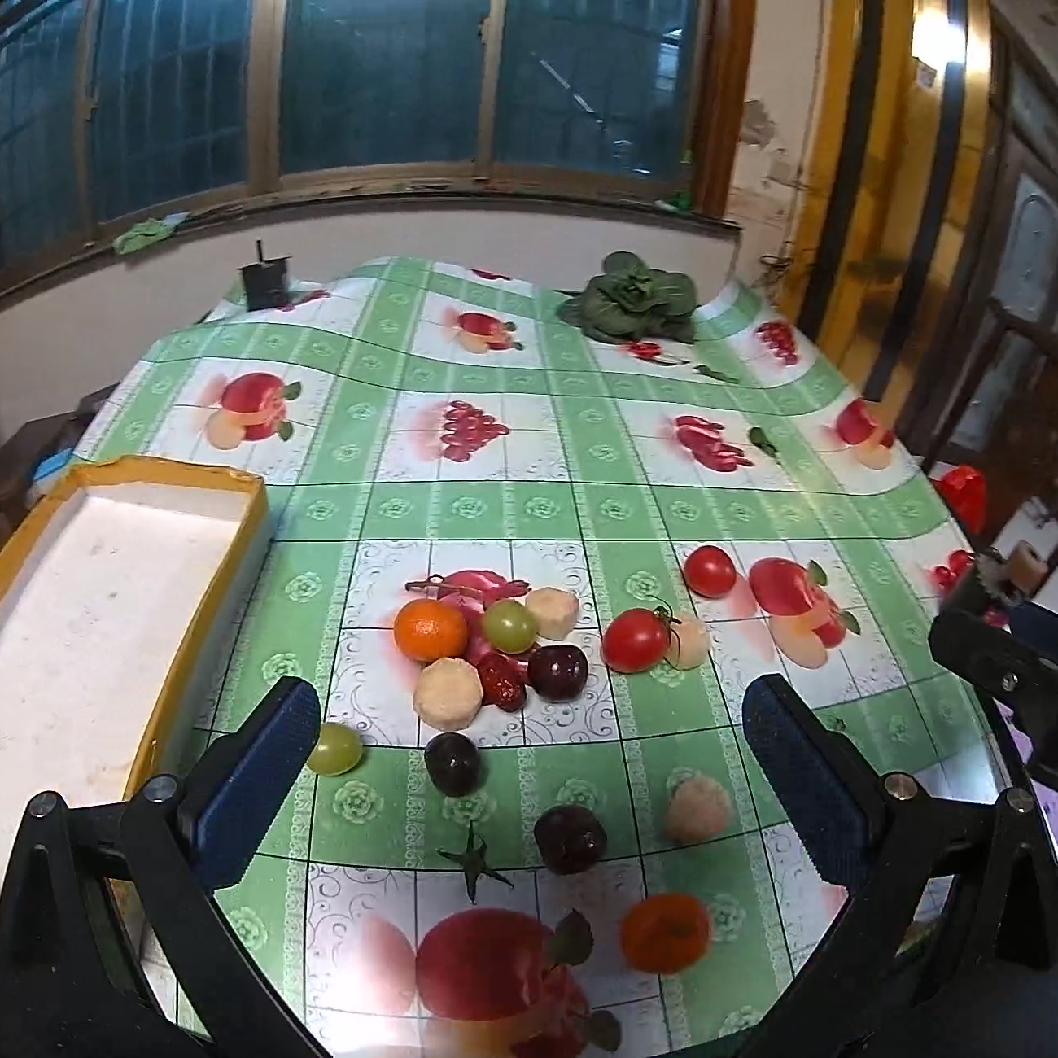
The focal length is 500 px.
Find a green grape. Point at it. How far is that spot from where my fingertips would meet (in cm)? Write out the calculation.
Where the fingertips would meet: at (529, 664), depth ≈ 13.1 cm
Green grape: at (507, 622), depth ≈ 24.3 cm
Forward = object depth - fingertip depth = 24.3 - 13.1 = 11.2 cm
Right of the fingertips ≈ -1.1 cm
Down from the fingertips ≈ 0.9 cm
Straight-line distance = sqrt(forward^2 + right^2 + down^2) = sqrt(11.2^2 + (-1.1)^2 + 0.9^2) = 11.3 cm
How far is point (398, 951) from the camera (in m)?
0.140
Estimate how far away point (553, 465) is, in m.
0.371
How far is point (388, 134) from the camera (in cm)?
101.8
